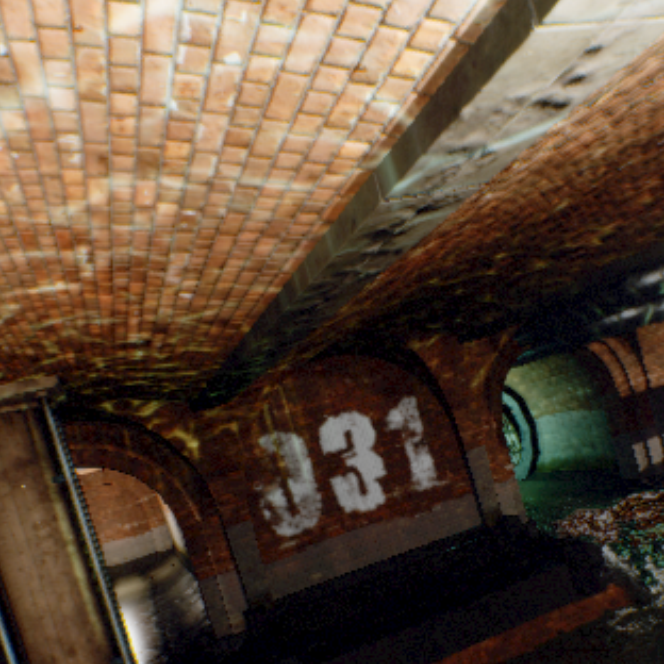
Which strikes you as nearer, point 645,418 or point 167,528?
point 645,418

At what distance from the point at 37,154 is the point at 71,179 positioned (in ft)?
0.85

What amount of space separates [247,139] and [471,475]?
11.5m

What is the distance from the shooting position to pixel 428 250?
20.6 ft

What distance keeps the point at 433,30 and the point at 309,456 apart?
10.9m

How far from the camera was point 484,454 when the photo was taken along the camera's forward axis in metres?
13.6

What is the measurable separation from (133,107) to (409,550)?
1155 centimetres

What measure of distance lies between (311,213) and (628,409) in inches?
533

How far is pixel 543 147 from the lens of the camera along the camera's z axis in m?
4.27

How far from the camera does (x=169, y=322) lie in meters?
5.90

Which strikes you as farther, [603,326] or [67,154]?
[603,326]

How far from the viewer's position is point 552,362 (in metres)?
17.9

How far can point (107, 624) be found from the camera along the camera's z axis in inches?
298

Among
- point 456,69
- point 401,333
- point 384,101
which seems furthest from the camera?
point 401,333

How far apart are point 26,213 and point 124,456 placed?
8.97 meters

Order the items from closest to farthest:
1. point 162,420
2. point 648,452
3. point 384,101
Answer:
point 384,101
point 162,420
point 648,452

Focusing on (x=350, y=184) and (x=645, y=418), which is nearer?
(x=350, y=184)

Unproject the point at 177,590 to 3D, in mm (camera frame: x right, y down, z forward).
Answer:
(-4775, 8068, 20309)

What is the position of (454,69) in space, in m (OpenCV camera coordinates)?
(0.44, -0.88, 2.58)

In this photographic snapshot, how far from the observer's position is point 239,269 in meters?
4.62

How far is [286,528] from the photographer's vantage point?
12.3 m

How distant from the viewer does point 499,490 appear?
13592mm

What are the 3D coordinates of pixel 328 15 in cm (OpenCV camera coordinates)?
(0, -92, 230)
